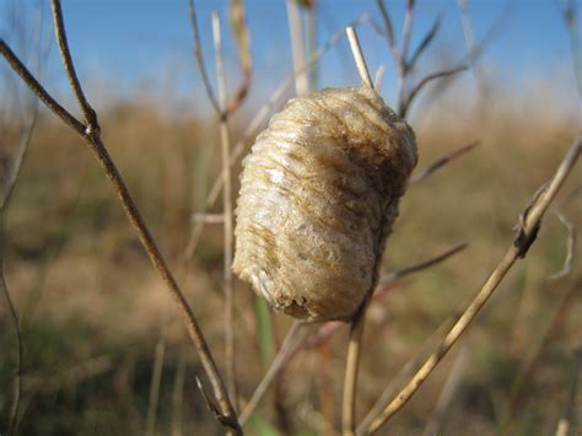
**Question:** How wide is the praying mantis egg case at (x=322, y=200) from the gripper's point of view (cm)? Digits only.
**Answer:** 1.8

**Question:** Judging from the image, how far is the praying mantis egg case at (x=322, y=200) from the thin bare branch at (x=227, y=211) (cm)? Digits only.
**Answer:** 4.0

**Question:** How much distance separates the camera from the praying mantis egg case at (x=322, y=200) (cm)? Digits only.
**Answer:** 9.9

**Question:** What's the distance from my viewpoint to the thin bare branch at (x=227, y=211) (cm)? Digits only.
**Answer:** 13.7

